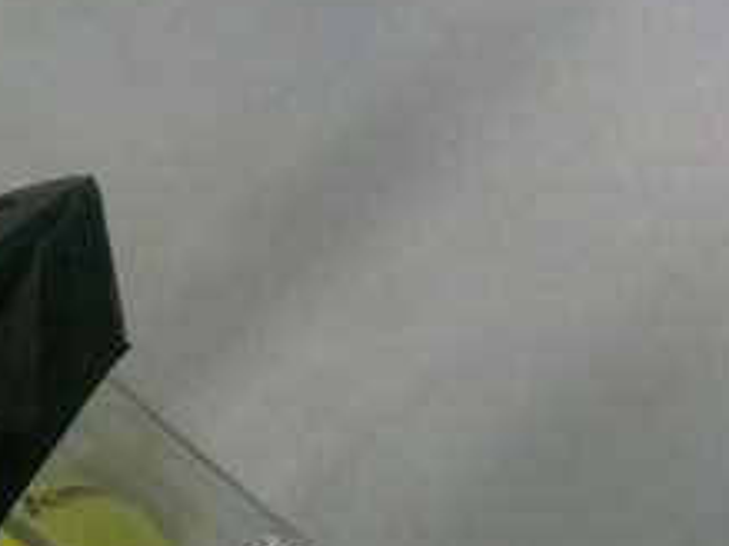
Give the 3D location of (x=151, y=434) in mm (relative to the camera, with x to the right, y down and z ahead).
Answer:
(-63, 48, 225)

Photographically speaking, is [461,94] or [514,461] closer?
[461,94]

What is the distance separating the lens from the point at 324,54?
201mm

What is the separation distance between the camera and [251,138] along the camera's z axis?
0.206 metres

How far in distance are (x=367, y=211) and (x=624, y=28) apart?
0.090 m

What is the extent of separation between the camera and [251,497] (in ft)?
0.749

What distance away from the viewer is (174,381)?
0.221 meters

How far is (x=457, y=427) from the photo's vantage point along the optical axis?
0.223 meters

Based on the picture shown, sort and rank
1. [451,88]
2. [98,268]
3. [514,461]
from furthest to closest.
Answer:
1. [514,461]
2. [451,88]
3. [98,268]

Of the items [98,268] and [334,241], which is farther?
[334,241]

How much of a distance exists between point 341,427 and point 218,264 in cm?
6.1

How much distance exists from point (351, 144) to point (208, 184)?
0.137 ft

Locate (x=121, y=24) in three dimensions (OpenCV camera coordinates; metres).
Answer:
(-0.065, -0.067, 0.201)

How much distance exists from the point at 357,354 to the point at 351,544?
0.062 meters

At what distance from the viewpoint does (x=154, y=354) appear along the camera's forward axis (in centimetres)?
22.0

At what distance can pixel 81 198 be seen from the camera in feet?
0.269

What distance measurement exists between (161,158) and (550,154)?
11.0 centimetres

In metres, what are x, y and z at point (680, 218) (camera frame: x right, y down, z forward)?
(0.095, -0.016, 0.208)

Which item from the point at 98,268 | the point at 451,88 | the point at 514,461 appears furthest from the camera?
the point at 514,461

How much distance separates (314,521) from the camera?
0.230 meters

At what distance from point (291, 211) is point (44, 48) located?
0.079 metres

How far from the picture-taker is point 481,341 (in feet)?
0.711

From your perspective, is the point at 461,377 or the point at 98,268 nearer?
the point at 98,268
